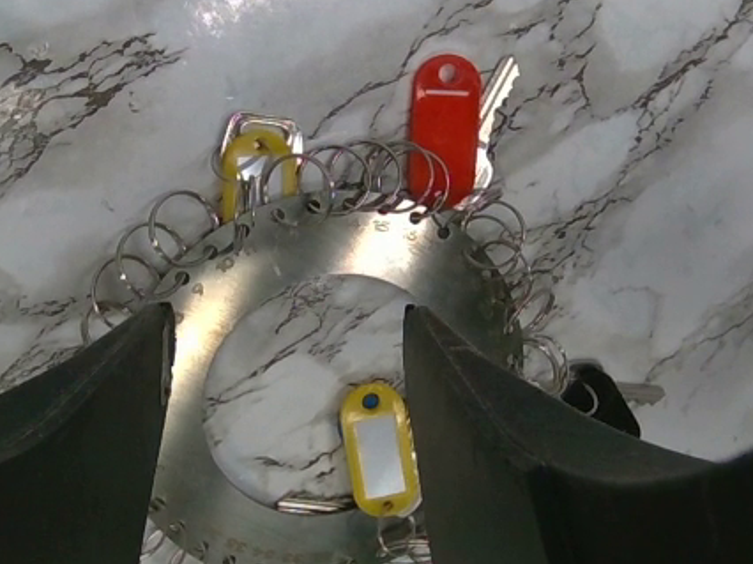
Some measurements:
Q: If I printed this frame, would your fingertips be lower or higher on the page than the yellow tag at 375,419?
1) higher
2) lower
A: 1
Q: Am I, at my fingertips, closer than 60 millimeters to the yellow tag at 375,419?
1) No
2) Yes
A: 1
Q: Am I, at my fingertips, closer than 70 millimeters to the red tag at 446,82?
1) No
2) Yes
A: 1
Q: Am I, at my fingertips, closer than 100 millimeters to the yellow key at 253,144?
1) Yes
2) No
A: 1
